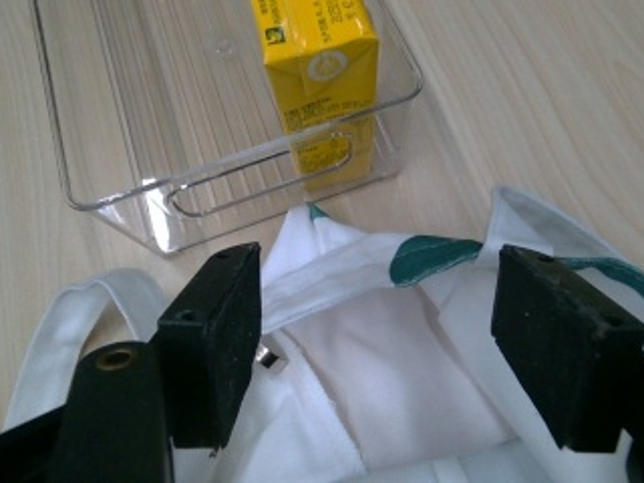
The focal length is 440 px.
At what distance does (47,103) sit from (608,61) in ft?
1.171

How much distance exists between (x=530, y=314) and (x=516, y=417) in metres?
0.129

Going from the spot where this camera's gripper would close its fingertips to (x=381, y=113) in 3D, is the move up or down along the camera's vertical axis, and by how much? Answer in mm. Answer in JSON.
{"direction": "up", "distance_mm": 62}

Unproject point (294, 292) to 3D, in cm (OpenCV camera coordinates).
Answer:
(-1.1, 2.1, 18.1)

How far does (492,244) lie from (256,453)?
130 millimetres

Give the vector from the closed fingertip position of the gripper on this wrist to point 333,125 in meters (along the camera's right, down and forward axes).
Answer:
(-0.008, -0.056, 0.067)

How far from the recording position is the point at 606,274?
0.536 ft

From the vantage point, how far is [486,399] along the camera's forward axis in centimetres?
19.8

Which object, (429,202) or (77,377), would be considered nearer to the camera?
(77,377)

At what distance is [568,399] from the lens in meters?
0.071

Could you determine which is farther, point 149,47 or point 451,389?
point 149,47

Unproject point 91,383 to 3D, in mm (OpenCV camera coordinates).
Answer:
(-32, 20, 62)

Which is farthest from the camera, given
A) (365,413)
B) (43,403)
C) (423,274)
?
(43,403)

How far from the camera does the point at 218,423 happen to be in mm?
73

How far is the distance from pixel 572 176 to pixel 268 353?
194mm

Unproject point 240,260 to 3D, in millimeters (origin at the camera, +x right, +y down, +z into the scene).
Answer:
(-17, 4, 92)

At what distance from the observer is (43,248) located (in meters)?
0.256

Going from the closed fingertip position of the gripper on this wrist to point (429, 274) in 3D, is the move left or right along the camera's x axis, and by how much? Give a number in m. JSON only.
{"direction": "right", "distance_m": 0.027}

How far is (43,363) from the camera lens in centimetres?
22.4

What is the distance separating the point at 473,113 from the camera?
260 millimetres

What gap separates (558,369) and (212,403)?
5.9 cm

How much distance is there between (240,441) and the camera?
19.8 centimetres

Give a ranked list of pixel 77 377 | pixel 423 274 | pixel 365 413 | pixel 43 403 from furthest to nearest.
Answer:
pixel 43 403 > pixel 365 413 > pixel 423 274 > pixel 77 377

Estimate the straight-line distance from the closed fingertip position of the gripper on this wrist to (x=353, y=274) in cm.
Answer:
6.4

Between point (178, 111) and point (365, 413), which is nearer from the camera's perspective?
point (365, 413)

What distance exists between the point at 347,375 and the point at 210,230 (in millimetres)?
103

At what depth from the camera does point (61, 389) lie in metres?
0.226
